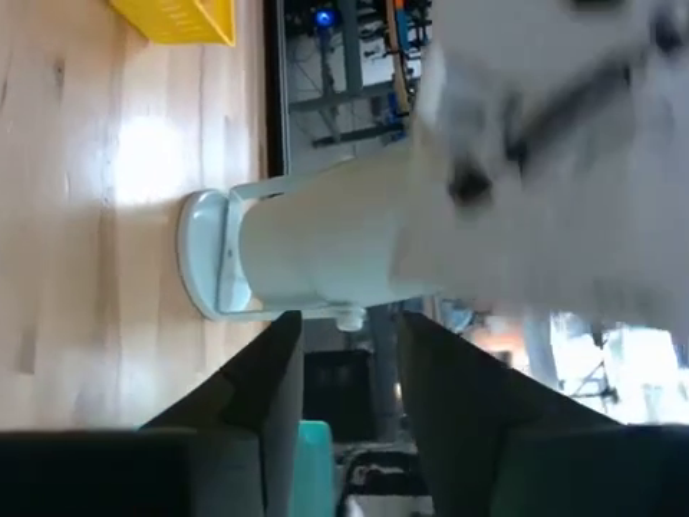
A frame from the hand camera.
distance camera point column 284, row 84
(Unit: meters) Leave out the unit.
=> 0.551
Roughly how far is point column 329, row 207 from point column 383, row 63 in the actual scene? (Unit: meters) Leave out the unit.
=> 3.339
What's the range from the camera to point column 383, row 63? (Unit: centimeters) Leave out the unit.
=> 333.9
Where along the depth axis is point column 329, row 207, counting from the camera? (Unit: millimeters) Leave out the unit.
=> 299
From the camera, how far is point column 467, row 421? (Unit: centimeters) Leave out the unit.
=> 7.1
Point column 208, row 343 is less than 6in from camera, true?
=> no
